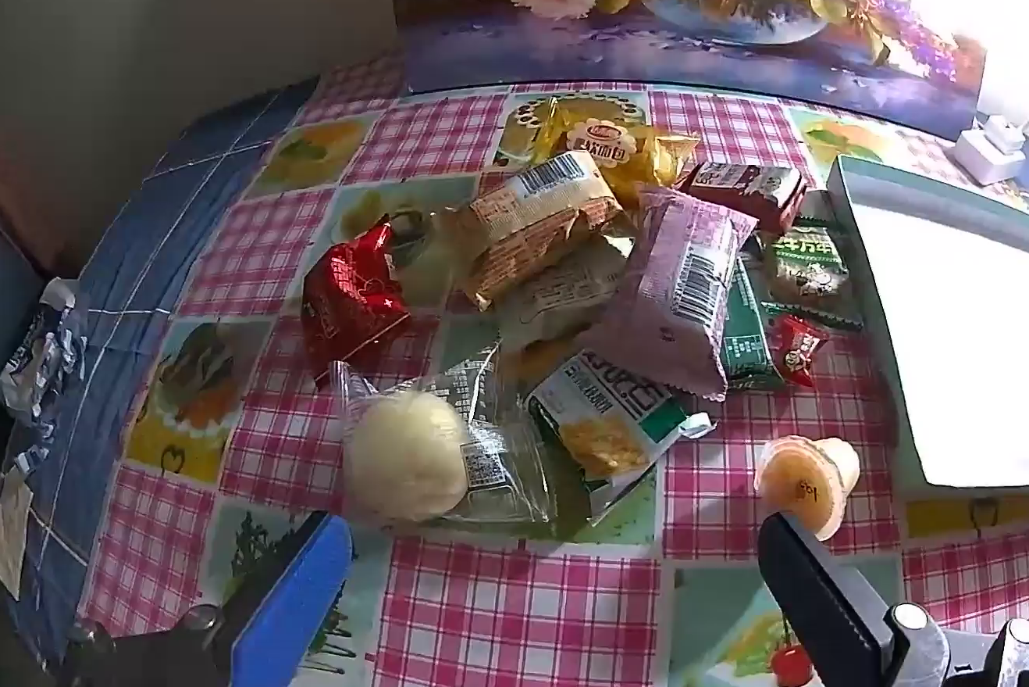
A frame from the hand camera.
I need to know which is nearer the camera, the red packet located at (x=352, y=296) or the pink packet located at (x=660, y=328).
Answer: pink packet
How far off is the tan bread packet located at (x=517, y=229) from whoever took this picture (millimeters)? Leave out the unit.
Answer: 222
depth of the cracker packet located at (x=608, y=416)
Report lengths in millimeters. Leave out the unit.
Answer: 198
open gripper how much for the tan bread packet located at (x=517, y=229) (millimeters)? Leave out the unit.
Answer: 47
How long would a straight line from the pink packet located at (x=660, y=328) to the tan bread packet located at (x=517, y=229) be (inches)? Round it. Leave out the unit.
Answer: 3
